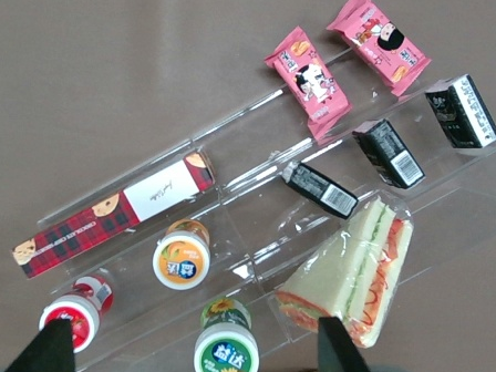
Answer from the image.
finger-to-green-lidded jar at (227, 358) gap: 22.4 centimetres
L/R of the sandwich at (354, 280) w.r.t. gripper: Right
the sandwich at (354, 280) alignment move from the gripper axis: Right 11.5 centimetres, then down 5.8 centimetres
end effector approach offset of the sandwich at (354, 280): 19.1 centimetres
